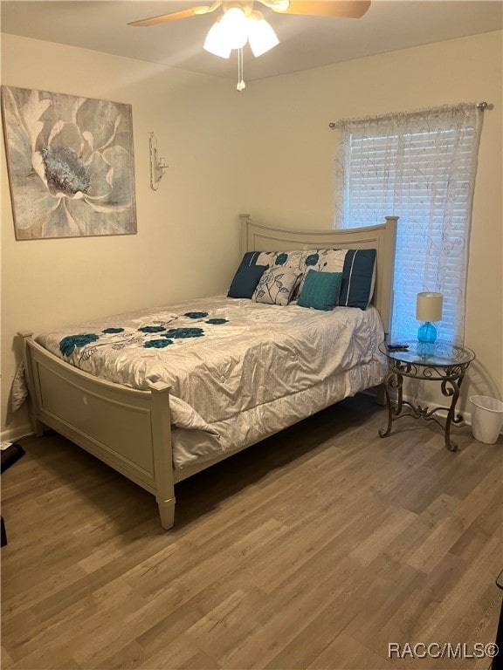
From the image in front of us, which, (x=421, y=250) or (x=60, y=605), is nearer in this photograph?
(x=60, y=605)

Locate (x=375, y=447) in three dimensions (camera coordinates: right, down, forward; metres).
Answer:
(0.79, 0.71, 3.13)

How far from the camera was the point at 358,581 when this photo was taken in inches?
80.0

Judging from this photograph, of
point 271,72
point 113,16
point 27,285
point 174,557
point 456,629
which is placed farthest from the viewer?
point 271,72

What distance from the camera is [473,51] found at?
304cm

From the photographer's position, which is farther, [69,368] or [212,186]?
[212,186]

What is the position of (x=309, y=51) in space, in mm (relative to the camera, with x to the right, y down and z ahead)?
(394, -1929, 3369)

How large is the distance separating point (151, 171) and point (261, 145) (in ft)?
3.55

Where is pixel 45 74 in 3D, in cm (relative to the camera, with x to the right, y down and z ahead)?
(-127, -161, 307)

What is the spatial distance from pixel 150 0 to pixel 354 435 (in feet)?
9.02

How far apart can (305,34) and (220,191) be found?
59.6 inches

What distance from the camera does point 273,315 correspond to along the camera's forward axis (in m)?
3.36

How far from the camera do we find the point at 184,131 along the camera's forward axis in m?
3.92

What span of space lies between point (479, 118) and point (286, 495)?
8.38 ft

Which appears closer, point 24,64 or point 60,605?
point 60,605

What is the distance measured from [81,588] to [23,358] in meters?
1.71

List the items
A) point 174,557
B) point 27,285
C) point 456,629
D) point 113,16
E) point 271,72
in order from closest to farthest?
1. point 456,629
2. point 174,557
3. point 113,16
4. point 27,285
5. point 271,72

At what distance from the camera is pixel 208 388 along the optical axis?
247 cm

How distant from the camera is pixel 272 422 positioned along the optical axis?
9.20 ft

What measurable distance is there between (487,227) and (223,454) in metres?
2.18

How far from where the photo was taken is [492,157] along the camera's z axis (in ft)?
10.1

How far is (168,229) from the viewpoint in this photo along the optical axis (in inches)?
155

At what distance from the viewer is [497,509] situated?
248 cm
